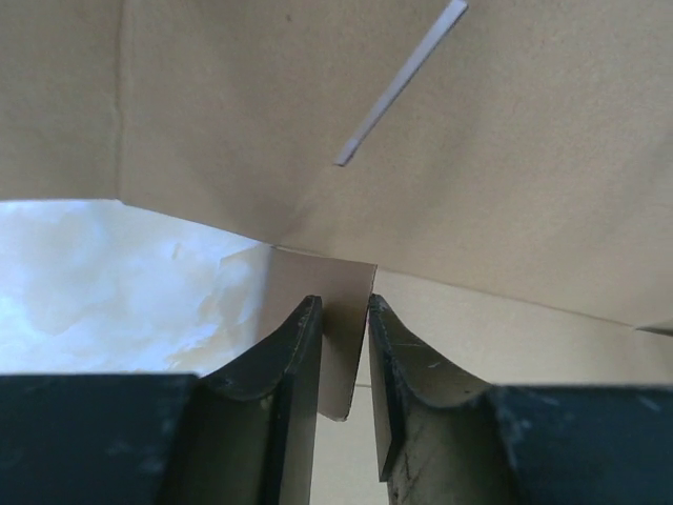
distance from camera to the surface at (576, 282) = 229 mm
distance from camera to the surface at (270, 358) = 88 mm
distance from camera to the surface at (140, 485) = 29 mm
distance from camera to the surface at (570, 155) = 154 mm
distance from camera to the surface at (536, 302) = 245 mm
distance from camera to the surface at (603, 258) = 211 mm
